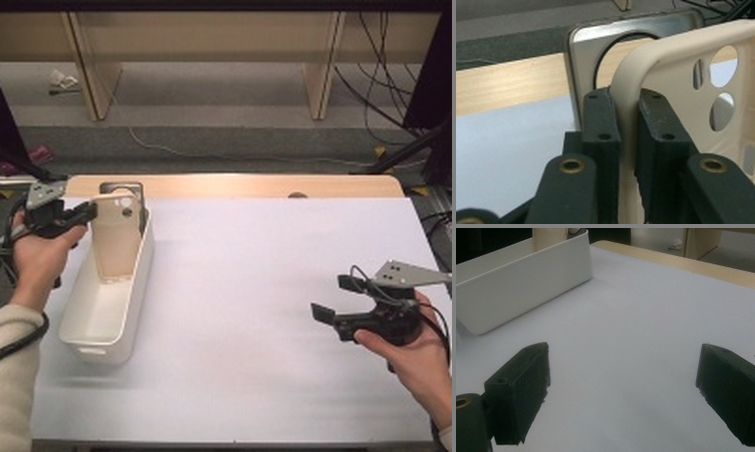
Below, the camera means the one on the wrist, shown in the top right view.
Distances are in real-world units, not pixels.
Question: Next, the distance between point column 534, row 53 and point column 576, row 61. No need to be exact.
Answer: distance from point column 534, row 53 to point column 576, row 61 is roughly 139 cm

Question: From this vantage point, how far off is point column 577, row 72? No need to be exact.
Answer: Relative to the camera, point column 577, row 72 sits at a depth of 15 cm.

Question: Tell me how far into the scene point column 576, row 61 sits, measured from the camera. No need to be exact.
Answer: From the lens, point column 576, row 61 is about 15 cm away.

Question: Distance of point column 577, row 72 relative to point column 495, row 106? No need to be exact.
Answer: The segment joining point column 495, row 106 and point column 577, row 72 has a length of 21 cm.

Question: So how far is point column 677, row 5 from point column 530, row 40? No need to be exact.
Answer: The segment joining point column 677, row 5 and point column 530, row 40 has a length of 86 cm.

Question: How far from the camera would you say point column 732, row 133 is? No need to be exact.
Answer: From the look of it, point column 732, row 133 is 19 cm from the camera.

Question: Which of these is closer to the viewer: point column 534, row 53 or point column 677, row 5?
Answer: Comparing how far point column 534, row 53 and point column 677, row 5 are from the camera, the nearer is point column 534, row 53.

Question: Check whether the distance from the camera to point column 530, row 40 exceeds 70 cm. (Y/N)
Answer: Y

